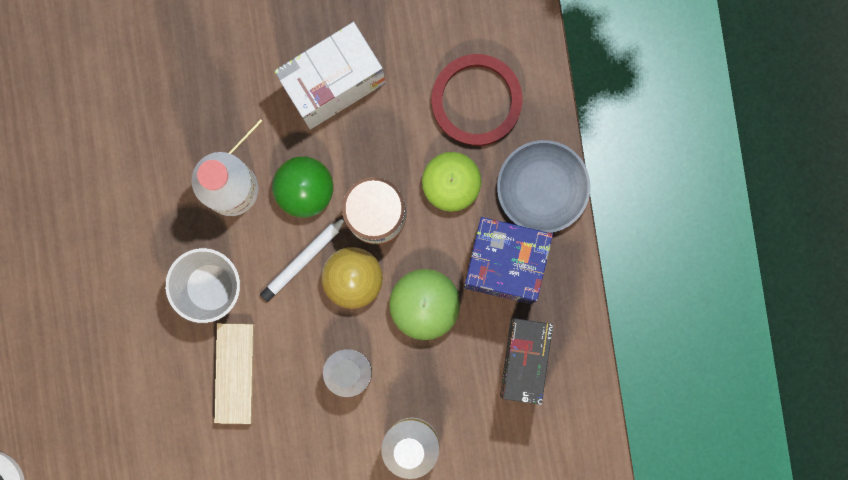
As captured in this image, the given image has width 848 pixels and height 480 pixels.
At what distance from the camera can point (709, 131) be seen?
362.0 centimetres

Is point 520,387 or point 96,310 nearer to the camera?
point 520,387

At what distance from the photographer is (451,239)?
9.323ft

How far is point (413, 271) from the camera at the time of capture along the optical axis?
2798 mm

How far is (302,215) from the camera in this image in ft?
9.185

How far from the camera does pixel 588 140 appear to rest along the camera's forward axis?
11.878ft

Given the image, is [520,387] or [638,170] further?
[638,170]

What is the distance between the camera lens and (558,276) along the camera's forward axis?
9.315ft

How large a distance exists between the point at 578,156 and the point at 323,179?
0.914 feet

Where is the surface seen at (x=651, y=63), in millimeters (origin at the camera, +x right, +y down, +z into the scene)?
(318, -247, 3624)

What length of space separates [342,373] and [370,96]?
12.75 inches

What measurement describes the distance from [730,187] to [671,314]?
19.6 cm

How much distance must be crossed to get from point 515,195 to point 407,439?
1.185 feet

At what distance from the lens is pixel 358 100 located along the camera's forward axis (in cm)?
284.9

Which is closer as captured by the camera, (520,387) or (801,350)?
(520,387)

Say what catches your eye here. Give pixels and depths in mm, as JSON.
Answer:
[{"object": "box", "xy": [508, 261], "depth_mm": 2640}, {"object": "can", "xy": [374, 210], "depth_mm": 2721}]

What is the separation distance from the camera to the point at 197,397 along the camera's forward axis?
283.7 centimetres

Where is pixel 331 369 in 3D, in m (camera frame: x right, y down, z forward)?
(-0.098, 0.137, 2.743)
